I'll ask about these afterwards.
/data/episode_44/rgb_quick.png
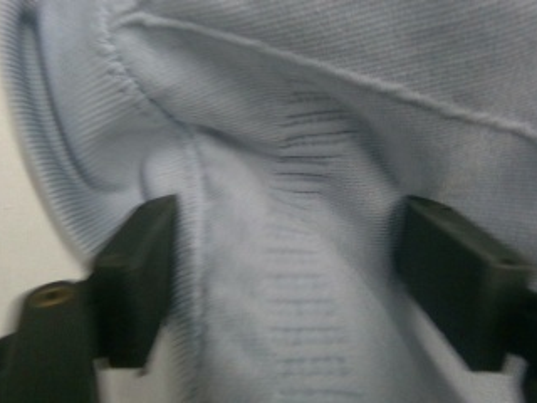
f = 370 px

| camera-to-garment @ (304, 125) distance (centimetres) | 8.6 |
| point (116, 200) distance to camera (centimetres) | 9.6 |
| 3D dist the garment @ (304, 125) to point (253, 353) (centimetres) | 5.5 |
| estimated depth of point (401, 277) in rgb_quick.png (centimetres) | 9.4 |
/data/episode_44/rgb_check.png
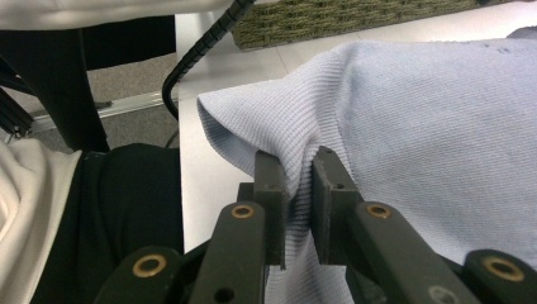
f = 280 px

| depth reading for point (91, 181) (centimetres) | 29.2 |
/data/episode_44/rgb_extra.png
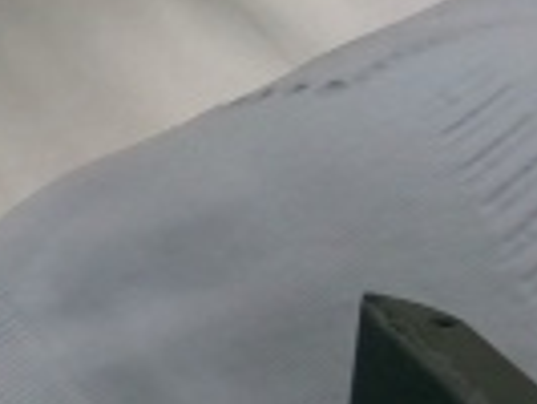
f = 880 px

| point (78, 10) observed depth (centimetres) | 27.3 |
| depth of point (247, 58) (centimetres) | 26.7 |
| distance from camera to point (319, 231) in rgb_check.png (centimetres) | 8.3 |
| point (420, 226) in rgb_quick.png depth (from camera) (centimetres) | 8.6 |
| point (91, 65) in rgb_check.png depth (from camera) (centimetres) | 115.8 |
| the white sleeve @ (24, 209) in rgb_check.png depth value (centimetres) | 22.8 |
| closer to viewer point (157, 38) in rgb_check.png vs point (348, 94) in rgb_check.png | point (348, 94) in rgb_check.png |
